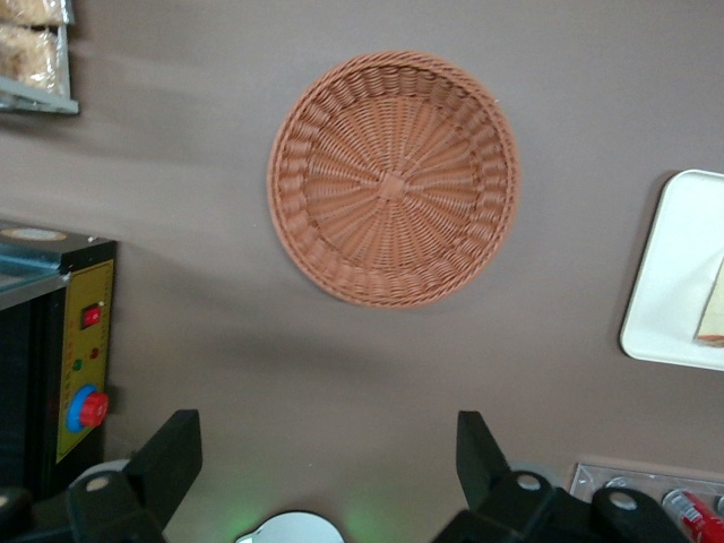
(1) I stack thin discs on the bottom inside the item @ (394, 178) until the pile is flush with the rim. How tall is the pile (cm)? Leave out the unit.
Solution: 4.5
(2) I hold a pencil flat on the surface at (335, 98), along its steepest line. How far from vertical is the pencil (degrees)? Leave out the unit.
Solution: 35
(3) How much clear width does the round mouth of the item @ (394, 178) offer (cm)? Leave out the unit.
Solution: 27.6
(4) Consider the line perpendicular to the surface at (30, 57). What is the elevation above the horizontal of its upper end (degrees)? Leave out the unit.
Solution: 81
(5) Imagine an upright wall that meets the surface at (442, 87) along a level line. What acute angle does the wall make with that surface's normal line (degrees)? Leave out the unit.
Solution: 63
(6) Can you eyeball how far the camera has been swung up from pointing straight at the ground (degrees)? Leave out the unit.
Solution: 11
